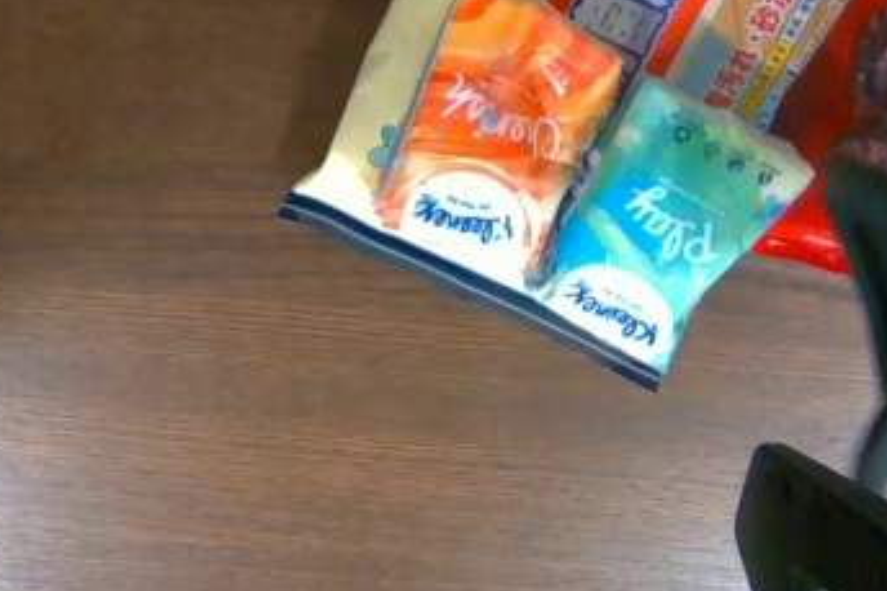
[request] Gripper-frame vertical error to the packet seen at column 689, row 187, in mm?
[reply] Shift 25 mm down.
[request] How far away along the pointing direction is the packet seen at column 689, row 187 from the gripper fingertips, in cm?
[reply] 13.7 cm or so.
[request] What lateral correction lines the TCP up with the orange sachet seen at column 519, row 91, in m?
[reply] Estimate: 0.053 m to the right.
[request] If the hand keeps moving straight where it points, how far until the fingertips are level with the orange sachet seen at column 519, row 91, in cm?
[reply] Still 16.0 cm.
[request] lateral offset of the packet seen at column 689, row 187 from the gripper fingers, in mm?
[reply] 98 mm to the right, approximately.
